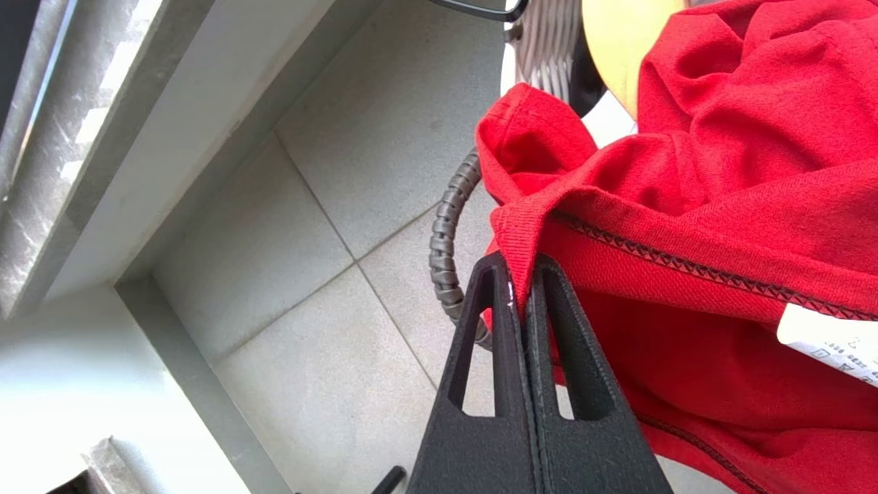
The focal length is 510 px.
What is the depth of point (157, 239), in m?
0.966
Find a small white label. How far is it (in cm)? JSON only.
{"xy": [872, 350], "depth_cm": 11.2}
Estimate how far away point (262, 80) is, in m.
0.641
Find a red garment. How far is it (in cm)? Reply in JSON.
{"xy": [779, 196], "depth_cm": 12.4}
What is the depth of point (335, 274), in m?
0.851
